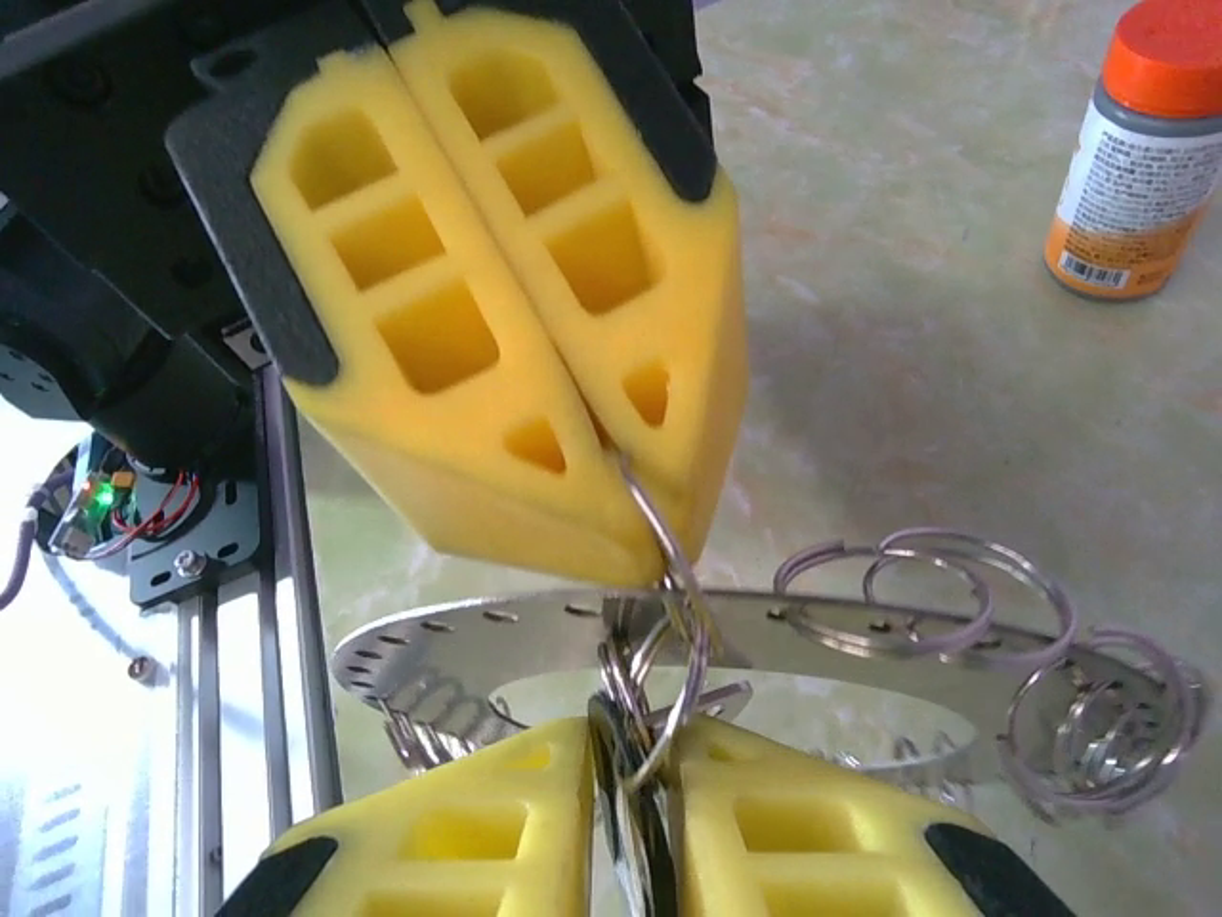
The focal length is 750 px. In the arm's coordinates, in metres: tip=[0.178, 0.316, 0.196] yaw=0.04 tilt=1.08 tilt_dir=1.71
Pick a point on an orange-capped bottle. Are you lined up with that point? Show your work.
Orange-capped bottle: pixel (1138, 190)
Going straight down, the gripper lands at: (746, 903)
Error right in the image: about 0.183 m
Error up in the image: about 0.223 m
Image right, in the arm's axes = (cos(yaw), sin(yaw)) = (cos(0.04), sin(0.04)) = (0.999, 0.040)
Image up, in the arm's axes = (-sin(yaw), cos(yaw)) = (-0.040, 0.999)
Move = error right * image right + error up * image up = 0.183 * (0.999, 0.040) + 0.223 * (-0.040, 0.999) = (0.174, 0.230) m
Goal = tip + move = (0.178, 0.316) + (0.174, 0.230) = (0.352, 0.546) m
Length of the move = sqrt(0.174^2 + 0.230^2) = 0.288 m
Lined up (within 0.02 m)? 0.288 >= 0.02, so no
